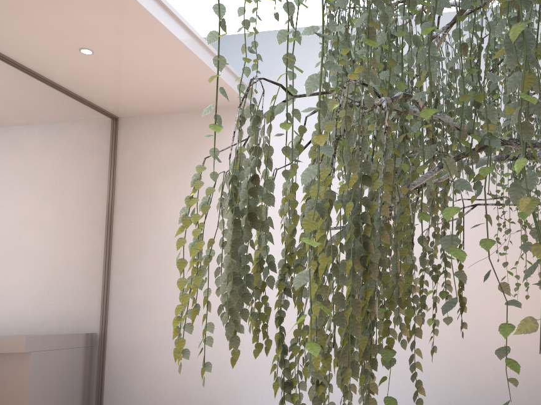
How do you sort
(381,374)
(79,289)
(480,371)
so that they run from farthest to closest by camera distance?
(79,289) → (381,374) → (480,371)

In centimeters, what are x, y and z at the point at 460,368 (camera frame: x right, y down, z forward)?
(128, 113, 333)

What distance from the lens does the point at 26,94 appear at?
12.9ft

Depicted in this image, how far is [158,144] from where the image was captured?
4554mm

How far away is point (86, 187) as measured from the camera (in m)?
4.34

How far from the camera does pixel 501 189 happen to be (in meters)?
3.47

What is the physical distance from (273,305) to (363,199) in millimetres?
3243

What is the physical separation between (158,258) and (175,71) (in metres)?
1.40

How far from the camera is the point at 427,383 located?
11.1 feet

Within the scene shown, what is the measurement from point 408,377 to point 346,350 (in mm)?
2749

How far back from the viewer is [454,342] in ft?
11.1

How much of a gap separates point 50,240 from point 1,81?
101cm

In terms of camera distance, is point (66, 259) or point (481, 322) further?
point (66, 259)

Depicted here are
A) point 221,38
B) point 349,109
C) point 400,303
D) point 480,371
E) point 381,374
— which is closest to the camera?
point 349,109

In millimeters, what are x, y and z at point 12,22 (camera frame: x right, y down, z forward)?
(-1348, -953, 3402)

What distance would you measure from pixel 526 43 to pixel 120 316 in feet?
13.6

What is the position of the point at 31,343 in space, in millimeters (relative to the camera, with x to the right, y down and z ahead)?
(-1450, 906, 3754)

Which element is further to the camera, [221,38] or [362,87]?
[221,38]

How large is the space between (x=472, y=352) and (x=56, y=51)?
3.25 meters

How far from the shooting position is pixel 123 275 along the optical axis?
174 inches

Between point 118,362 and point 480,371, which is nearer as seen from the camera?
point 480,371

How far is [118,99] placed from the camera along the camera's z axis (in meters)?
4.38

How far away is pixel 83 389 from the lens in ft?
13.5
